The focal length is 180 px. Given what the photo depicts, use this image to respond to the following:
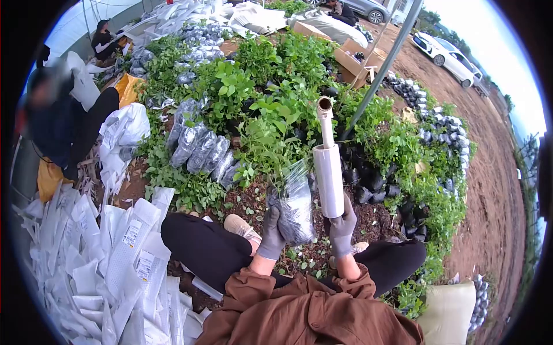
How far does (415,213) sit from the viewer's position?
3.038ft

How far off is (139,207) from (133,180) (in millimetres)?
258

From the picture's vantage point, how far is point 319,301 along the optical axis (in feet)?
0.85

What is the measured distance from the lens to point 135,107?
0.68m

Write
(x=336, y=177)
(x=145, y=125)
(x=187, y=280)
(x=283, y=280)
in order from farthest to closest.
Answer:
(x=145, y=125) > (x=187, y=280) > (x=283, y=280) > (x=336, y=177)

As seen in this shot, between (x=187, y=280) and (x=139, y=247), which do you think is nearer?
(x=139, y=247)

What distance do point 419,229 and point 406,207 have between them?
18.6cm

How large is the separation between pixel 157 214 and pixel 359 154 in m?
1.01

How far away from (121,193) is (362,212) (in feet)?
4.45

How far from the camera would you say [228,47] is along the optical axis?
1293mm

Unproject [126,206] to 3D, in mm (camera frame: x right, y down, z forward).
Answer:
(-827, 151, 664)

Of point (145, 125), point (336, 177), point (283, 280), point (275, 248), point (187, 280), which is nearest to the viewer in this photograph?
point (336, 177)

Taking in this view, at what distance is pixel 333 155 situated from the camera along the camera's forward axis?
326 mm

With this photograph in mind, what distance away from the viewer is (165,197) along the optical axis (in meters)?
0.68

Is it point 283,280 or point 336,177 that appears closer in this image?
point 336,177

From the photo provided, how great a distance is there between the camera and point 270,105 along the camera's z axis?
2.006 feet

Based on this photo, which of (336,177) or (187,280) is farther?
(187,280)

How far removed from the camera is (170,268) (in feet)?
2.02

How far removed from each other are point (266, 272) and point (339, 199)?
0.24 meters

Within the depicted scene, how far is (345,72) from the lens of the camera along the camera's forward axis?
145.6cm

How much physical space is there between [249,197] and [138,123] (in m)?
0.79

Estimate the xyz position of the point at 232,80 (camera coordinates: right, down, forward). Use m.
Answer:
(-0.191, -0.382, 0.601)

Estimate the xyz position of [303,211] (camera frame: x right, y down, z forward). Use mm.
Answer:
(46, 71, 371)
